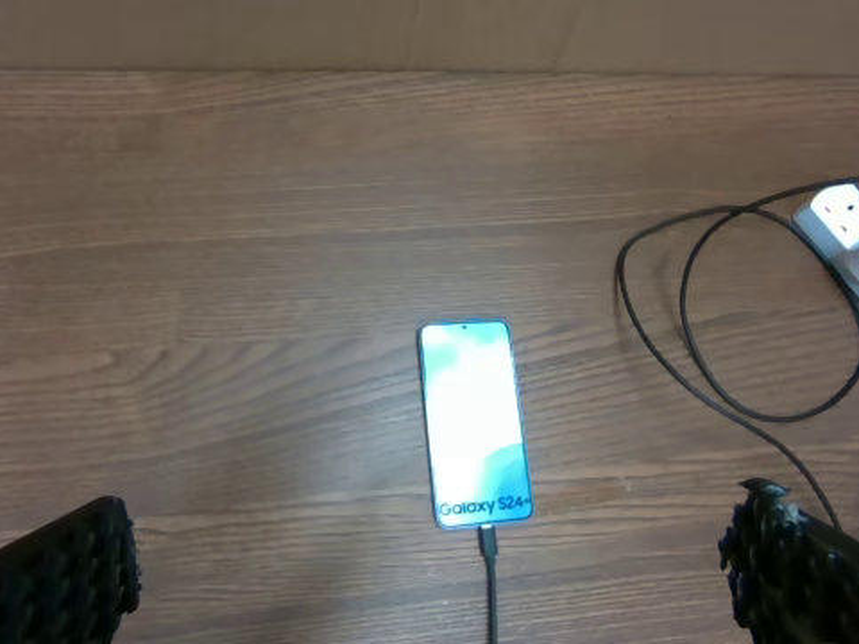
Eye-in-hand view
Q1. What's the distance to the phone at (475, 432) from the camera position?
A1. Roughly 45.3 cm.

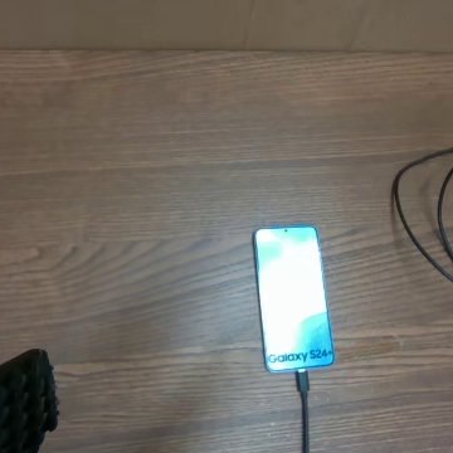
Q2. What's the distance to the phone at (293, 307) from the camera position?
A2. Roughly 45.2 cm.

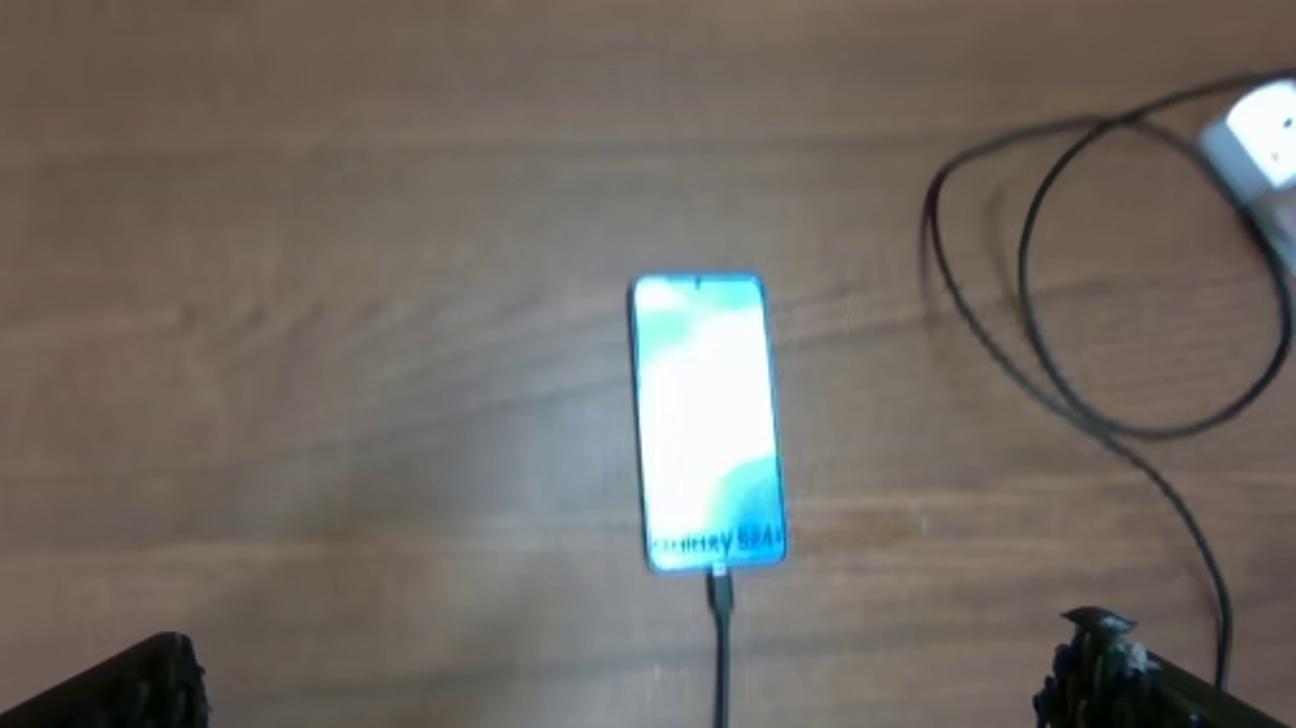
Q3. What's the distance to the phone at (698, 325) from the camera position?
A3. Roughly 45.2 cm.

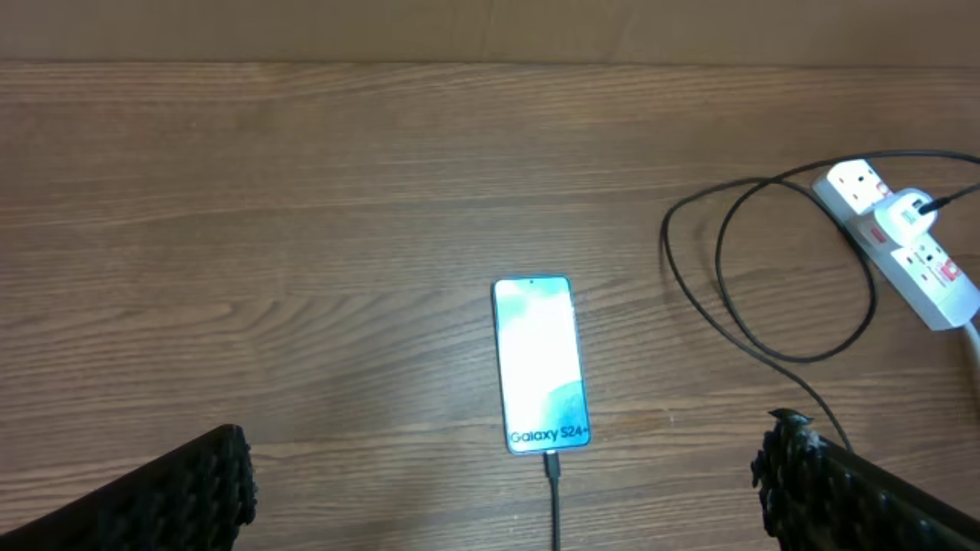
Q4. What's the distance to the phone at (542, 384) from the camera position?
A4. Roughly 45.1 cm.

